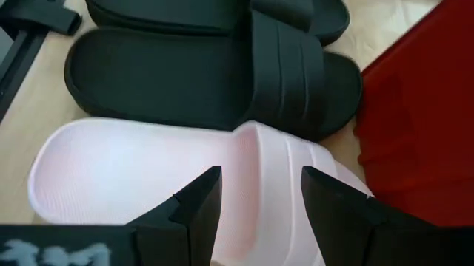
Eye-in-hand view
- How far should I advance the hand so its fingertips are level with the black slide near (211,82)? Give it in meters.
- about 0.110 m
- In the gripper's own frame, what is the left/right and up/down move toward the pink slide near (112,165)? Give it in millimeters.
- left by 96 mm / down by 21 mm
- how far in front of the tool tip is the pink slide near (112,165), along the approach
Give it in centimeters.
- about 4.8 cm
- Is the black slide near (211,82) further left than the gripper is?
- yes
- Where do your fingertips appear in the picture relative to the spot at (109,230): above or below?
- above
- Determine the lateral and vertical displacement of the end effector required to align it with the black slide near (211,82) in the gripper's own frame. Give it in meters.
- left by 0.033 m / up by 0.026 m
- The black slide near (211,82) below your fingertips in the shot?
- no
